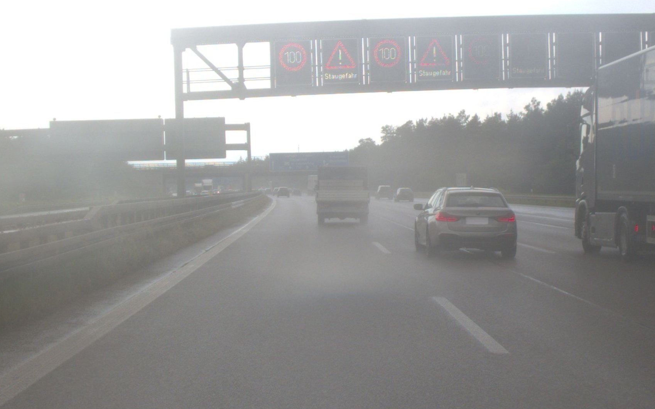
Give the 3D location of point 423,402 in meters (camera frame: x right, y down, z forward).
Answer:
(0.66, 1.37, 9.16)

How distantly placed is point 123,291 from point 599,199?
9.82 m

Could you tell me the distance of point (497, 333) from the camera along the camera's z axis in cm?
1335

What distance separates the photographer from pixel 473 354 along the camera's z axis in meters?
11.9

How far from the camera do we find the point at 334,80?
5321 cm

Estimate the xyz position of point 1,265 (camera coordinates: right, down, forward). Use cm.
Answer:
(-369, 68, 1502)

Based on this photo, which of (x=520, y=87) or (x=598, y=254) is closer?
(x=598, y=254)

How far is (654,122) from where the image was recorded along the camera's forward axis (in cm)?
2428

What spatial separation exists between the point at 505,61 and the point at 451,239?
2895cm

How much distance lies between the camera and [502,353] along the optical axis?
1200cm

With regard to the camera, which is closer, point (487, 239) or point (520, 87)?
point (487, 239)

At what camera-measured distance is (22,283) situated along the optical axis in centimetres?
1510

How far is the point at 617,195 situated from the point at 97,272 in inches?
400

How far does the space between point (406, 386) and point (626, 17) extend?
45787 millimetres

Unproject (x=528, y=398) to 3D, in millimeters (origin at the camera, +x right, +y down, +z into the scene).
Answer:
(1410, 1355, 9275)

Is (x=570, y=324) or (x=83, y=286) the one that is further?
(x=83, y=286)

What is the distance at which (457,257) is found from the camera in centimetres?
2543

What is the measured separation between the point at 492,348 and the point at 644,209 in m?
12.9

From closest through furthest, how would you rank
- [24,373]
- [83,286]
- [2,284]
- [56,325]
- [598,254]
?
[24,373]
[56,325]
[2,284]
[83,286]
[598,254]

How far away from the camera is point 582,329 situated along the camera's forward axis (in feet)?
45.5

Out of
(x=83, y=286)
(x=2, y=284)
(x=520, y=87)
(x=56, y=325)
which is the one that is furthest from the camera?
(x=520, y=87)

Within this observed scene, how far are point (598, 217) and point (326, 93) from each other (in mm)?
29519

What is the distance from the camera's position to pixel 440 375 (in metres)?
10.4
